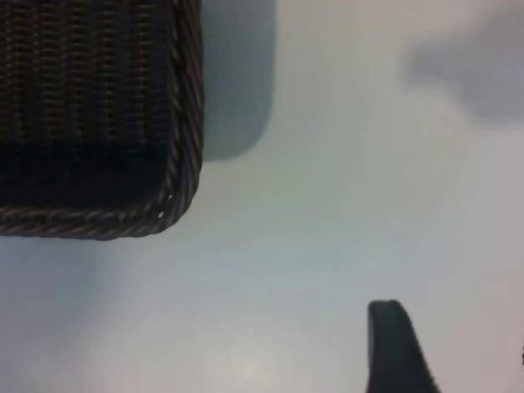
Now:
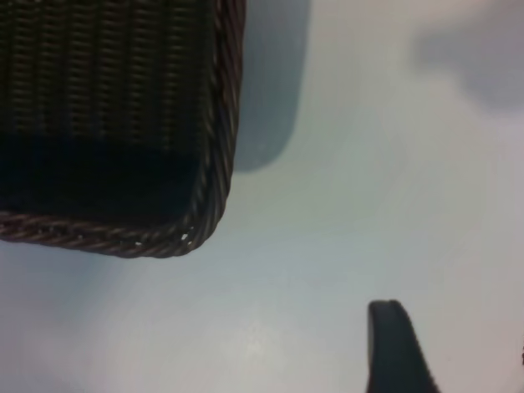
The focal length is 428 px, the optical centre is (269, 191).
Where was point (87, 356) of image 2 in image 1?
[82, 379]
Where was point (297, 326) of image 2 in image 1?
[294, 346]
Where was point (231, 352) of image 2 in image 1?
[227, 373]
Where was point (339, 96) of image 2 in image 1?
[333, 117]
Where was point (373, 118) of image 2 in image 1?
[366, 138]
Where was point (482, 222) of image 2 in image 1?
[475, 240]
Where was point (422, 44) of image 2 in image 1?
[413, 67]
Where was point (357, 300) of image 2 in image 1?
[353, 320]
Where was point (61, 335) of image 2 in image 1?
[56, 357]
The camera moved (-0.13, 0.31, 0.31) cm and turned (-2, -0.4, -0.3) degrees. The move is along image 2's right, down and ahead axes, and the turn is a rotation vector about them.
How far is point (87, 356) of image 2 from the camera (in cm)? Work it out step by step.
Match in image 1: (82, 379)
Lens distortion: small
Without the rotation = (82, 379) rotated by (2, 0.4, 0.3) degrees = (87, 360)
Parallax in y = 360 - 356 = 4 px, too small to triangulate
Depth by eye ≈ 30.8 cm
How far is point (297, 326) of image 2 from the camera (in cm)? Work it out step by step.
Match in image 1: (294, 346)
Lens distortion: small
Without the rotation = (294, 346) rotated by (2, 0.4, 0.3) degrees = (296, 330)
Parallax in y = 330 - 326 = 4 px, too small to triangulate
Depth by eye ≈ 29.2 cm
